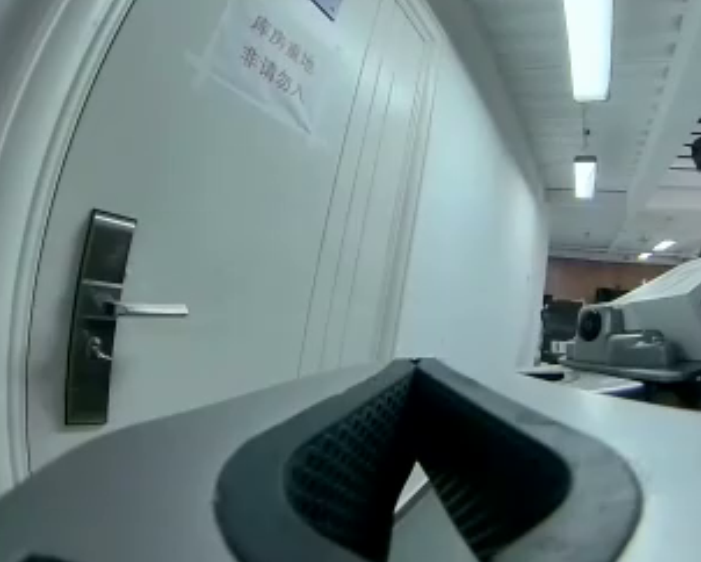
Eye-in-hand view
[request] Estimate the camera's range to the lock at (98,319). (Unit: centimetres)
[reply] It's about 50.9 cm away.
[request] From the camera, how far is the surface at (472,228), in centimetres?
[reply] About 172.4 cm.
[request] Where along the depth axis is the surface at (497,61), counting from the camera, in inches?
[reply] The surface at (497,61) sits about 68.6 in away.
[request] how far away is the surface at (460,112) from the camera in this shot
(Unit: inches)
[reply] Looks like 56.2 in.
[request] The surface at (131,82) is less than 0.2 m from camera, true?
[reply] no
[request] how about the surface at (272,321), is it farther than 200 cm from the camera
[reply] no
